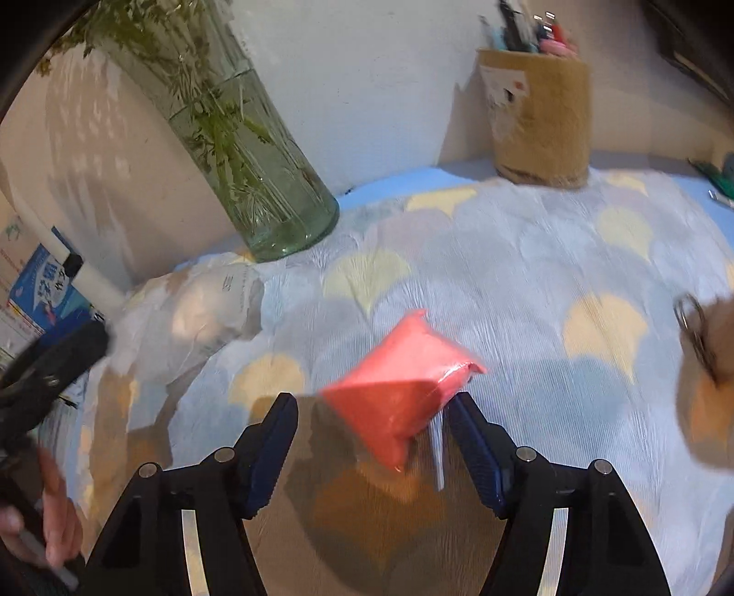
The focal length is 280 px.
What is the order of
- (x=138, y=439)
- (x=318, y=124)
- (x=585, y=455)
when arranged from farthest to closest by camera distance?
1. (x=318, y=124)
2. (x=138, y=439)
3. (x=585, y=455)

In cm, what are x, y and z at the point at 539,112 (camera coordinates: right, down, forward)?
(11.9, -14.9, 12.9)

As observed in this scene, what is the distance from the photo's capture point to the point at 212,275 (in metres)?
0.18

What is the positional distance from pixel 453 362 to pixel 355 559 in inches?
3.83

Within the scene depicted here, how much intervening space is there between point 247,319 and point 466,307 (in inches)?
5.86

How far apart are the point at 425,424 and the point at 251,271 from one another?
0.553 feet

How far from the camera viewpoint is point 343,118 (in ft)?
0.68

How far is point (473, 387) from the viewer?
4.75 inches

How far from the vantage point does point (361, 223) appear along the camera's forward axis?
0.693 feet

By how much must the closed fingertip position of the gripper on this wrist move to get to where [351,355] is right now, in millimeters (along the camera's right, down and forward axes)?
(-11, -20, 19)

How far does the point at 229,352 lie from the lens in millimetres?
182

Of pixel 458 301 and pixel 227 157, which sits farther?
pixel 227 157

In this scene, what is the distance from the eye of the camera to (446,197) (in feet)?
0.64

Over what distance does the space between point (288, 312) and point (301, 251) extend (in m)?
0.06

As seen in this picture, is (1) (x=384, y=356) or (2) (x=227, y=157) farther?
(2) (x=227, y=157)

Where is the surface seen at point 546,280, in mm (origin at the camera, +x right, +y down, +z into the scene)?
(99, -25, 135)

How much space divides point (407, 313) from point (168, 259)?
36.0 centimetres

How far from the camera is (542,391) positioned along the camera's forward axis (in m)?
0.11

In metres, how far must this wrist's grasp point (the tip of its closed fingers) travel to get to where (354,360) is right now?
0.03

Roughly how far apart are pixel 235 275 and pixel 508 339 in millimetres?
177

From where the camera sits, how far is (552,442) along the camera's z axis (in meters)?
0.09

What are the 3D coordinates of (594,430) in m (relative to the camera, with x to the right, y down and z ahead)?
(0.098, 0.046, 0.088)

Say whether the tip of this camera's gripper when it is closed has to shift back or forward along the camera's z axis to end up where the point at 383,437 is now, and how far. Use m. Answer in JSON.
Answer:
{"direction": "back", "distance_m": 0.030}

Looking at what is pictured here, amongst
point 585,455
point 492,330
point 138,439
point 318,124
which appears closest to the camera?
point 585,455

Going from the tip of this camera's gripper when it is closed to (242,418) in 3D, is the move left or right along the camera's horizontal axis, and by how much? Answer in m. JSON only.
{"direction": "left", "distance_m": 0.076}

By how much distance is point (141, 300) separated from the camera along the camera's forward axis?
27.3 centimetres
